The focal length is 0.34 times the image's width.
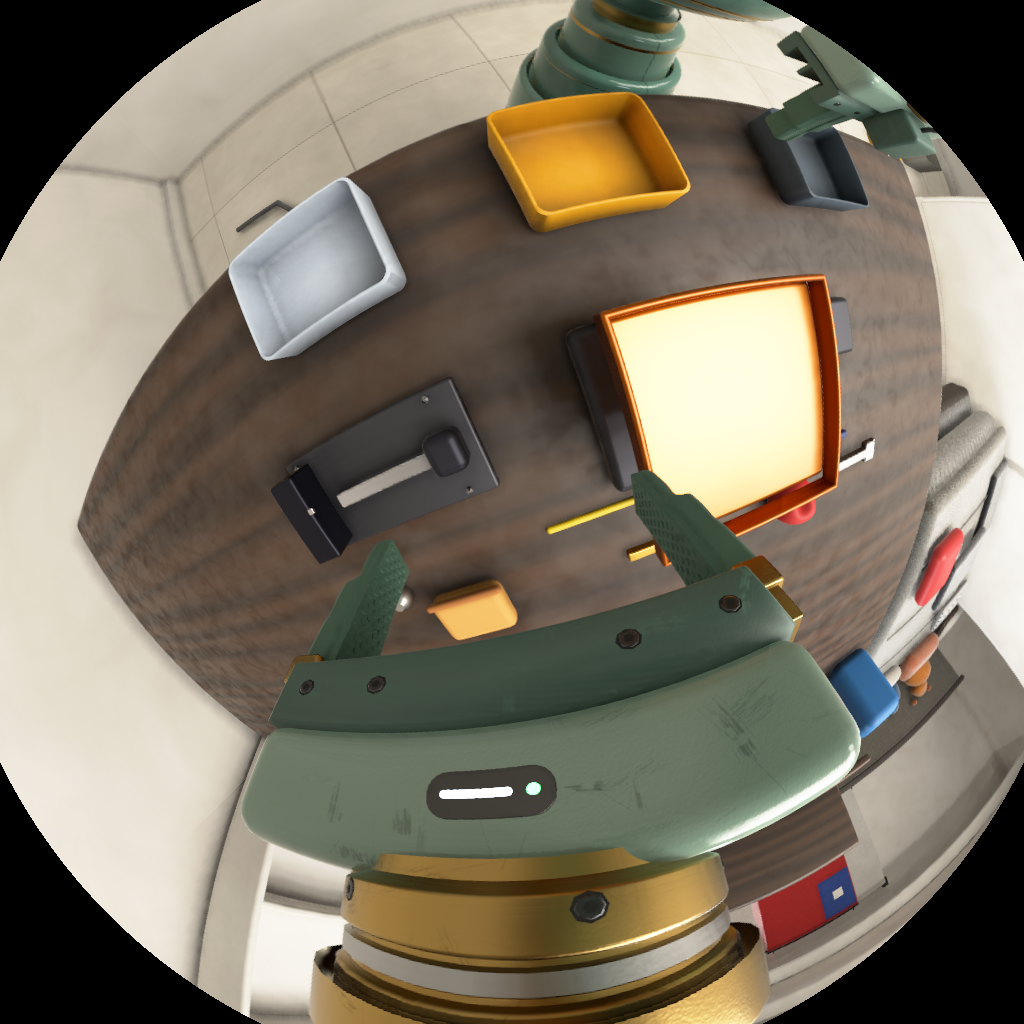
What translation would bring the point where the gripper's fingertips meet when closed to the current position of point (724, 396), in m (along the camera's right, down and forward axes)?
(0.108, -0.065, -0.007)

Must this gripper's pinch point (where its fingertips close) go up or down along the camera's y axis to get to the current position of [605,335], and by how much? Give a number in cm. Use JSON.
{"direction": "up", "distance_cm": 7.9}

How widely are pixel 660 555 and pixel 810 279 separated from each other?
0.18 meters

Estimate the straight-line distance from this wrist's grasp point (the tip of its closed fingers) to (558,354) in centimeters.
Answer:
16.2

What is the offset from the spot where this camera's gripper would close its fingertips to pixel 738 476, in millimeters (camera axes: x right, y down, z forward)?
(130, -27, 15)

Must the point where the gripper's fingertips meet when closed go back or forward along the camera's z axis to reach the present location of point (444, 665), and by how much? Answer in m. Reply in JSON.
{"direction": "back", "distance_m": 0.091}

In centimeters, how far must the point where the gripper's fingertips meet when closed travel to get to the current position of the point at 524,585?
21.2

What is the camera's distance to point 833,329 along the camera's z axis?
0.11 metres

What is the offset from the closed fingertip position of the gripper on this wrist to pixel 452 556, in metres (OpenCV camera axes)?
(-0.059, 0.038, 0.181)

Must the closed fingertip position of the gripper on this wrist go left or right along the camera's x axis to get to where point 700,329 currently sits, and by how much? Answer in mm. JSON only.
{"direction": "right", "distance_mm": 89}

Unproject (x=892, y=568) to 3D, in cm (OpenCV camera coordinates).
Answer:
(80.3, 11.9, 39.3)

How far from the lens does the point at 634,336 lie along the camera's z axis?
13.4 cm

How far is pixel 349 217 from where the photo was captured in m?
0.18

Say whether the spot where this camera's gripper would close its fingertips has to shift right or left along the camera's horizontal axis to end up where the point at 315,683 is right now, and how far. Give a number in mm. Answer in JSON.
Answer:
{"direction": "left", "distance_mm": 46}

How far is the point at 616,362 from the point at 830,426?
0.16 metres

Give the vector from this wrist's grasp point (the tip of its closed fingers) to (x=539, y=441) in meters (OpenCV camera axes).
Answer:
(0.022, -0.065, 0.127)

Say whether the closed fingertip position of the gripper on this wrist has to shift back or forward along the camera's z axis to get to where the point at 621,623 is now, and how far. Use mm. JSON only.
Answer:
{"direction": "back", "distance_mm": 93}

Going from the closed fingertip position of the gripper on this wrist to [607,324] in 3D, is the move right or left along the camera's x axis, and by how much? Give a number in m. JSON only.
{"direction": "right", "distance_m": 0.038}

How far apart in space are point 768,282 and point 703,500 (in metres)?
0.12

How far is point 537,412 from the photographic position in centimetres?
26.8
